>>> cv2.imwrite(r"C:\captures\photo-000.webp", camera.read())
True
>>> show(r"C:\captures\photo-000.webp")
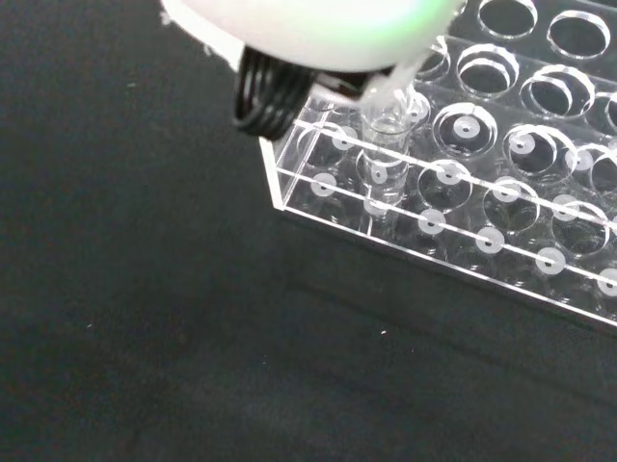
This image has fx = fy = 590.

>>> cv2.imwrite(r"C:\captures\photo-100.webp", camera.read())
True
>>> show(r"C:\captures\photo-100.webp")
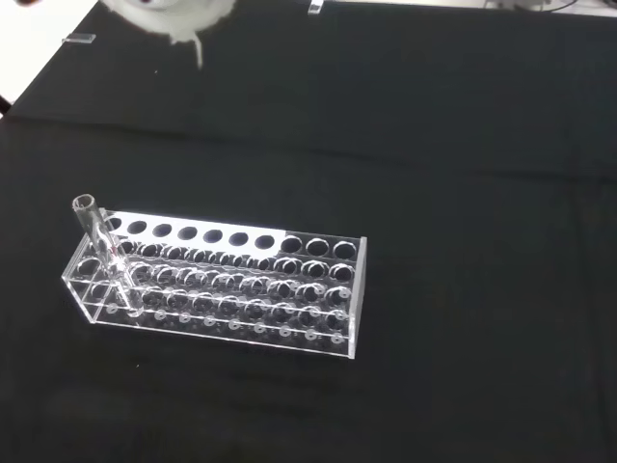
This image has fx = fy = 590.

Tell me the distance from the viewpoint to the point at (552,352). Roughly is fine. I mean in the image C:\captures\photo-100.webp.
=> Somewhere near 52 cm.
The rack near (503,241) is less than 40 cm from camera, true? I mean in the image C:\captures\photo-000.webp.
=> Yes.
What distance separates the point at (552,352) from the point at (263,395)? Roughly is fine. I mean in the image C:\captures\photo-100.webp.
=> Somewhere around 25 cm.
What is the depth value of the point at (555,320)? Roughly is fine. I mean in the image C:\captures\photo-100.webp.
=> Estimated at 54 cm.
